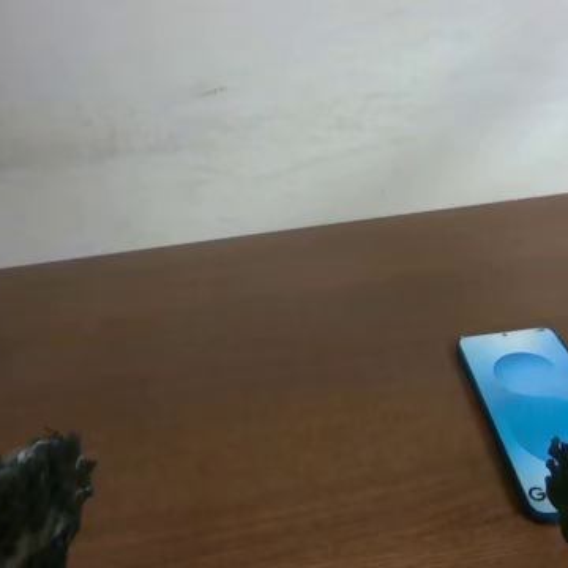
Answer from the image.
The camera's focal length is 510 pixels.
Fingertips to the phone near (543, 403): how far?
27.8 cm

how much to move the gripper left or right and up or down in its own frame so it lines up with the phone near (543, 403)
right: 14.0 cm; down: 14.2 cm

